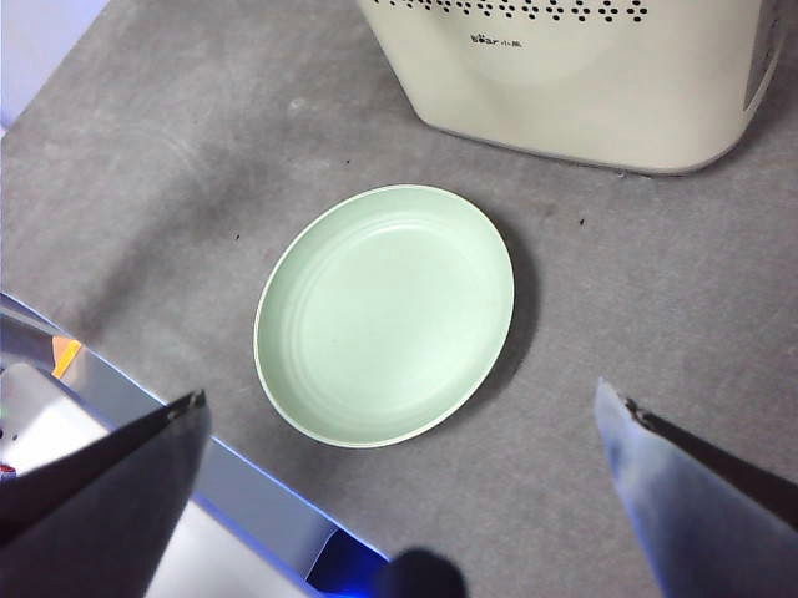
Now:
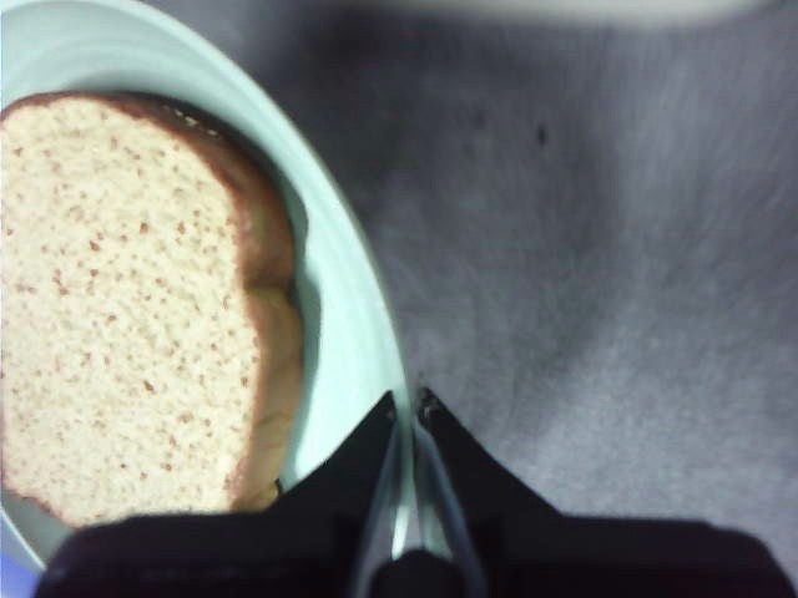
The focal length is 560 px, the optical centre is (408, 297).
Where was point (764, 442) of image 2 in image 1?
[684, 387]
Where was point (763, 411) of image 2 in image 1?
[685, 370]
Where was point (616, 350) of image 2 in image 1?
[607, 333]
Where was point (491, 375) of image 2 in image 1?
[533, 340]
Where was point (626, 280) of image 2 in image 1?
[618, 297]
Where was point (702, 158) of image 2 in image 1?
[666, 242]
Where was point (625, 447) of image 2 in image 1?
[605, 385]
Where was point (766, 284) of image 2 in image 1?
[692, 306]
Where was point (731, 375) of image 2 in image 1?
[669, 350]
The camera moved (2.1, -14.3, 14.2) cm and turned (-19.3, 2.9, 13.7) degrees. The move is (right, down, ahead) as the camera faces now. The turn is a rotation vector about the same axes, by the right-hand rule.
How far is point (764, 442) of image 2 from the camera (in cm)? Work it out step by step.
In image 1: (684, 387)
Lens distortion: small
Without the rotation = (684, 387) rotated by (19.3, -2.9, -13.7) degrees = (646, 133)
Disparity in y = 133 - 442 = -309 px
Pixels from centre = 133 - 297 = -164 px
Depth = (focal length · move down - pixels from centre · move ahead) / disparity = (560 · (-14.3) - (-164) · 14.2) / (-309) = (-8008 - (-2328.8)) / (-309) = -5679.2 / (-309) = 18.4 cm
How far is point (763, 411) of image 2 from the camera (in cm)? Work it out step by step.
In image 1: (685, 370)
Lens distortion: small
Without the rotation = (685, 370) rotated by (19.3, -2.9, -13.7) degrees = (646, 116)
Disparity in y = 116 - 411 = -295 px
Pixels from centre = 116 - 297 = -181 px
Depth = (focal length · move down - pixels from centre · move ahead) / disparity = (560 · (-14.3) - (-181) · 14.2) / (-295) = (-8008 - (-2570.2)) / (-295) = -5437.8 / (-295) = 18.4 cm
